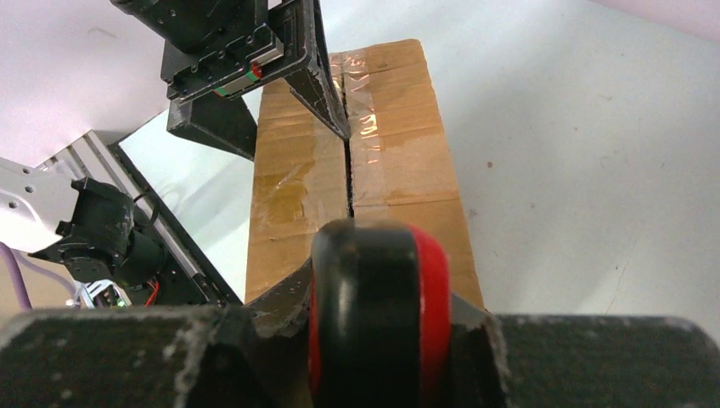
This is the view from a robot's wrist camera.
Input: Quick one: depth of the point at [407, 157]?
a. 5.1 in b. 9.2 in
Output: b
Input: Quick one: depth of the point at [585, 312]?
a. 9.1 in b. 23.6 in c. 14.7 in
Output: c
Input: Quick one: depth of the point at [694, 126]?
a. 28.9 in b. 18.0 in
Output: b
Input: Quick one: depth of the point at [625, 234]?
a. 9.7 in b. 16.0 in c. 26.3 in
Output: b
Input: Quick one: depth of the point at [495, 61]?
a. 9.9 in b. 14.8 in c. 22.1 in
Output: c
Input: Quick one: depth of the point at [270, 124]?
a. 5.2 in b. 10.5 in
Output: b
